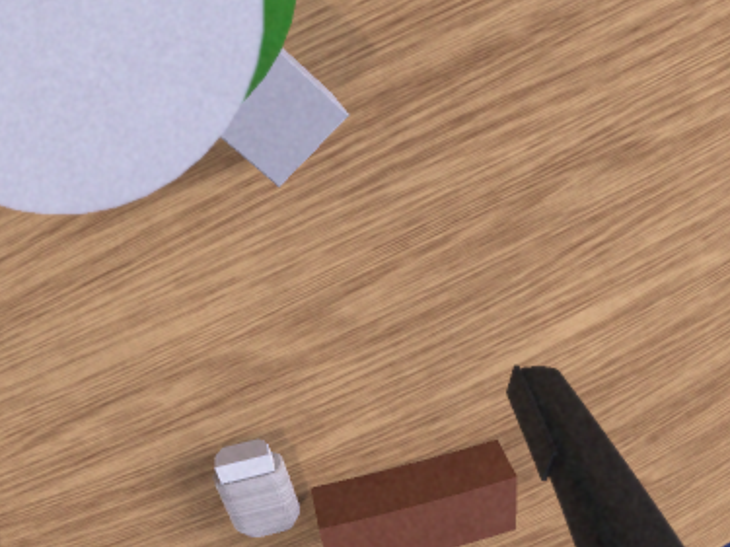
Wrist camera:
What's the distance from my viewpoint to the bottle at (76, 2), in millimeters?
43 millimeters
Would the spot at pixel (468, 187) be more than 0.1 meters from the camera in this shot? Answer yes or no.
yes
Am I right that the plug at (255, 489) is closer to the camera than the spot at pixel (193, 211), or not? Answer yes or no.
no
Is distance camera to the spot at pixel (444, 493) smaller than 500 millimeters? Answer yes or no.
yes
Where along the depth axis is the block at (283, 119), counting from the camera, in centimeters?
17.1 centimeters
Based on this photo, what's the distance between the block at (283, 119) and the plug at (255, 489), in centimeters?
13.5 centimeters
